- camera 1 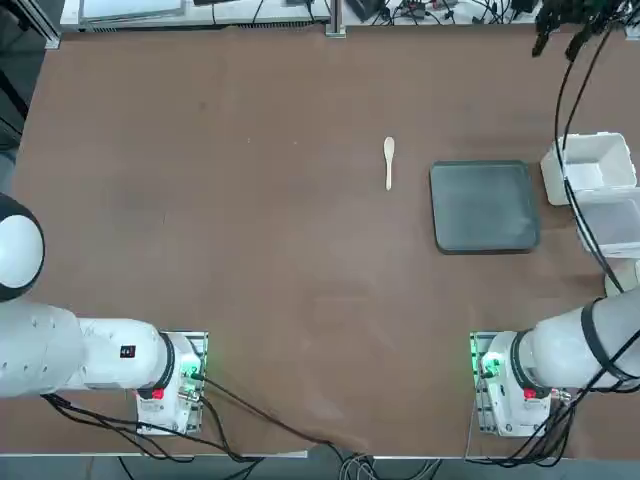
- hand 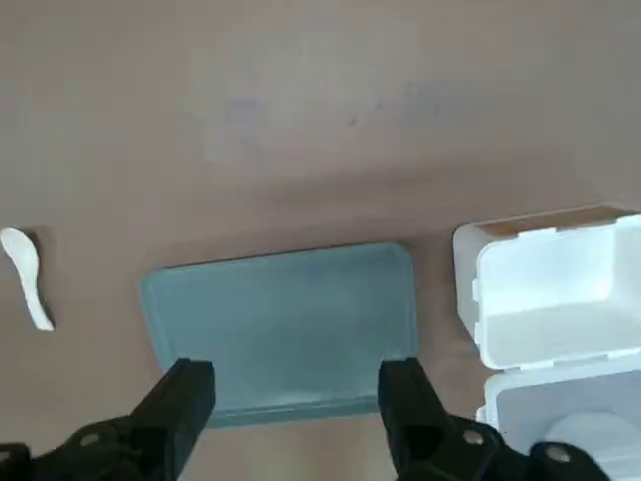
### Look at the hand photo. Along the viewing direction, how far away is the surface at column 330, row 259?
493 millimetres

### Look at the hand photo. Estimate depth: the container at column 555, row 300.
507 millimetres

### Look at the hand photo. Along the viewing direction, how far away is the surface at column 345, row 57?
431 millimetres

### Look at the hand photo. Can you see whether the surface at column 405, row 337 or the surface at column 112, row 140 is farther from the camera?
The surface at column 405, row 337

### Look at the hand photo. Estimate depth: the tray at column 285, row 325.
519 millimetres

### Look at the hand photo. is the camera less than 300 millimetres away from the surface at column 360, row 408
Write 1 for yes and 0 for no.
0

